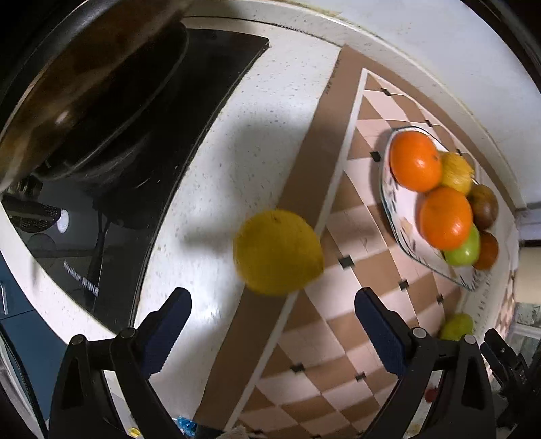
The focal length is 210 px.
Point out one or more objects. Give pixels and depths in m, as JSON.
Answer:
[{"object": "yellow citrus fruit", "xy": [277, 252], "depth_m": 0.123}, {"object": "table", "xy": [236, 152], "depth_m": 0.184}]

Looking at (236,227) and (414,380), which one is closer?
(414,380)

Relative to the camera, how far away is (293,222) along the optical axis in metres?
0.133

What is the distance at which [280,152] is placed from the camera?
0.188 metres

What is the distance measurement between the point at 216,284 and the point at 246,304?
0.105 feet

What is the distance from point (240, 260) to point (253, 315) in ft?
0.245

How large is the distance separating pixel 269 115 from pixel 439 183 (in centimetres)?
18.9

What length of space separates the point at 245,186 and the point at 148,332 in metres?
0.145

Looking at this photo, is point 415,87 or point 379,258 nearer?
point 379,258

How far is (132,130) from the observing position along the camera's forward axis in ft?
0.516

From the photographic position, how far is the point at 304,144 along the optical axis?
19.0 centimetres

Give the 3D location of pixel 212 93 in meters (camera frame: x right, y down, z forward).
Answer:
(-0.064, -0.147, 0.182)

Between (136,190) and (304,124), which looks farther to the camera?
(304,124)

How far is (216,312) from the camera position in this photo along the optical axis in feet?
0.567

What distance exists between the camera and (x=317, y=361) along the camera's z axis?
0.179m

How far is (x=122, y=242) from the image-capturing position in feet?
0.534

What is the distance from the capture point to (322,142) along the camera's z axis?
0.193 metres

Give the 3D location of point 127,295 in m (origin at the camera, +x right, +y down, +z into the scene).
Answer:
(-0.142, 0.065, 0.161)
